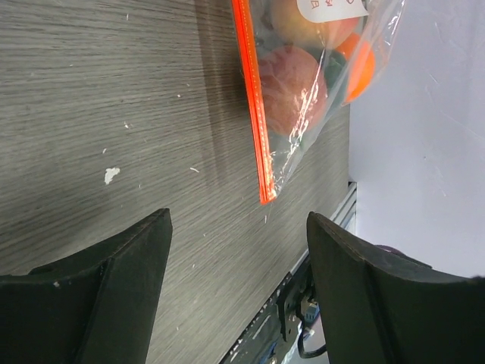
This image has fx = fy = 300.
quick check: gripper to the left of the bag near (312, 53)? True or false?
True
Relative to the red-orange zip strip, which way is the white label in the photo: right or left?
Right
